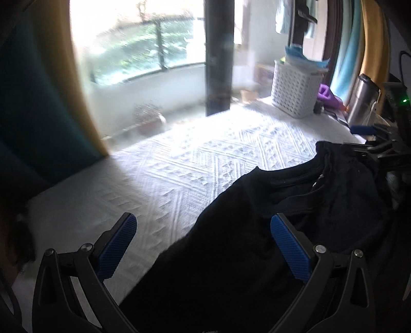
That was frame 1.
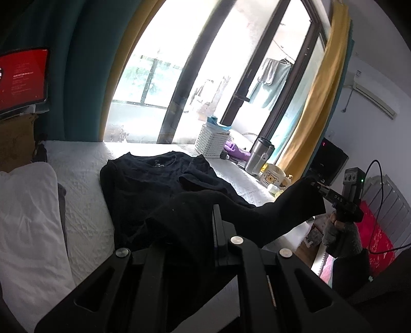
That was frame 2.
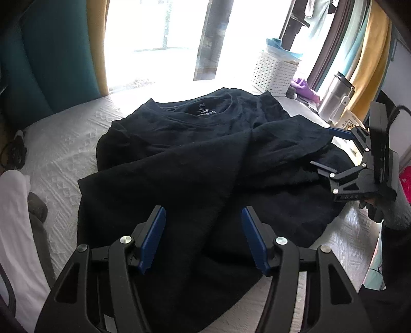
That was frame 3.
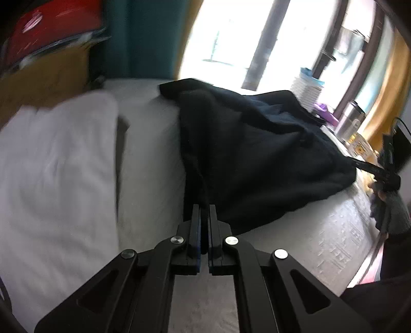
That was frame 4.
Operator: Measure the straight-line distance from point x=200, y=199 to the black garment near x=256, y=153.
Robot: approx. 11.0 cm
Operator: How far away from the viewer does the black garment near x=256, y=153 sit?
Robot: approx. 20.2 cm
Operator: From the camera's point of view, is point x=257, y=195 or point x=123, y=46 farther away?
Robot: point x=123, y=46
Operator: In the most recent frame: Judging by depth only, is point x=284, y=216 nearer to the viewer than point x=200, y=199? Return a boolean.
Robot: false
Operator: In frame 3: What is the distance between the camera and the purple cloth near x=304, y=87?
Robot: approx. 36.5 cm
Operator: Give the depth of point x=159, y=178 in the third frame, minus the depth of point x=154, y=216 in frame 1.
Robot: -2.9 cm
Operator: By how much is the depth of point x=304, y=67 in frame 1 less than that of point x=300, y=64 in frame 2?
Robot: 64.8 cm
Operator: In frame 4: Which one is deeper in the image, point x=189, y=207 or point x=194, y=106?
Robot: point x=194, y=106
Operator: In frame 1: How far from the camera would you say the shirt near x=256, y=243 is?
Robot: approx. 13.7 cm
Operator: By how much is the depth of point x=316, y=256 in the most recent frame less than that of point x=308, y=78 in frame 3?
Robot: 64.3 cm
